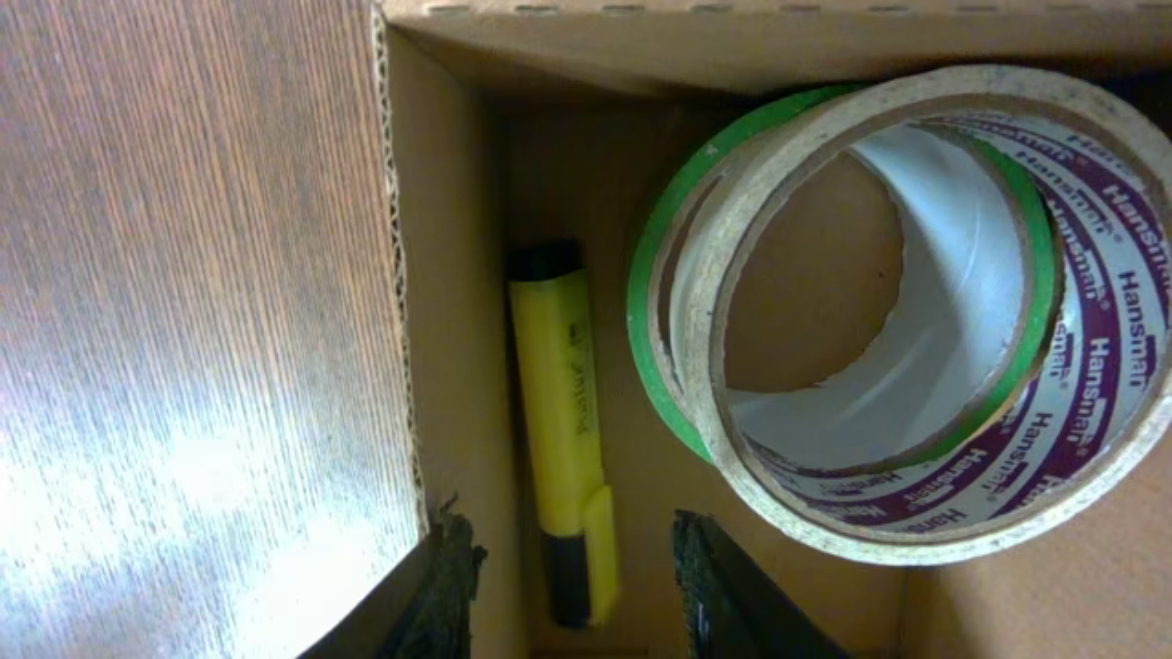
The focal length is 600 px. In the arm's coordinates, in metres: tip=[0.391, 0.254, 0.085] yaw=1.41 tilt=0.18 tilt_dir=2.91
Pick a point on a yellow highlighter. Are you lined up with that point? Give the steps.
Yellow highlighter: pixel (563, 421)
Where the gripper would land: (578, 381)
Error right in the image ≈ -0.005 m
Error up in the image ≈ -0.012 m
Image right, in the arm's axes = (cos(yaw), sin(yaw)) = (cos(1.41), sin(1.41)) = (0.160, 0.987)
Image up, in the arm's axes = (-sin(yaw), cos(yaw)) = (-0.987, 0.160)
Move = error right × image right + error up × image up = -0.005 × (0.160, 0.987) + (-0.012) × (-0.987, 0.160) = (0.011, -0.007) m
Target = tip + move = (0.391, 0.254) + (0.011, -0.007) = (0.402, 0.247) m
Length of the move = √(0.011² + (-0.007)²) = 0.013 m
Lined up (within 0.02 m)? 0.013 < 0.02, so yes
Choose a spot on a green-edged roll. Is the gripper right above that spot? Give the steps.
Green-edged roll: pixel (645, 313)
Where the gripper would land: (578, 381)
Error right in the image ≈ 0.015 m
Error up in the image ≈ 0.026 m
Image right, in the arm's axes = (cos(yaw), sin(yaw)) = (cos(1.41), sin(1.41)) = (0.160, 0.987)
Image up, in the arm's axes = (-sin(yaw), cos(yaw)) = (-0.987, 0.160)
Move = error right × image right + error up × image up = 0.015 × (0.160, 0.987) + 0.026 × (-0.987, 0.160) = (-0.023, 0.019) m
Target = tip + move = (0.391, 0.254) + (-0.023, 0.019) = (0.368, 0.273) m
Length of the move = √((-0.023)² + 0.019²) = 0.030 m
Lined up (within 0.02 m)? 0.030 ≥ 0.02, so no
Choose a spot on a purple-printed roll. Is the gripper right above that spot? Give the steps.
Purple-printed roll: pixel (1099, 313)
Where the gripper would land: (578, 381)
Error right in the image ≈ 0.102 m
Error up in the image ≈ 0.032 m
Image right, in the arm's axes = (cos(yaw), sin(yaw)) = (cos(1.41), sin(1.41)) = (0.160, 0.987)
Image up, in the arm's axes = (-sin(yaw), cos(yaw)) = (-0.987, 0.160)
Move = error right × image right + error up × image up = 0.102 × (0.160, 0.987) + 0.032 × (-0.987, 0.160) = (-0.015, 0.106) m
Target = tip + move = (0.391, 0.254) + (-0.015, 0.106) = (0.376, 0.360) m
Length of the move = √((-0.015)² + 0.106²) = 0.107 m
Lined up (within 0.02 m)? 0.107 ≥ 0.02, so no
